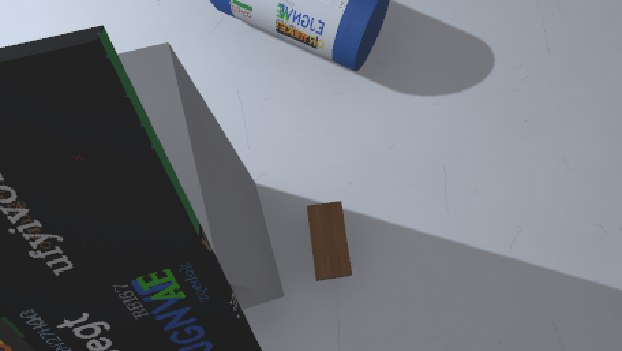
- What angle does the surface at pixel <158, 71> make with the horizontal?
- 0 degrees
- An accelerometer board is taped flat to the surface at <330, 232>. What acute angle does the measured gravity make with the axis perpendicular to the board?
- 0 degrees
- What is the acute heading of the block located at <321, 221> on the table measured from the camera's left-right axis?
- 83 degrees
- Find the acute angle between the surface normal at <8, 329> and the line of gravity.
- 54 degrees
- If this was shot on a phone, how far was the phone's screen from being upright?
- 74 degrees
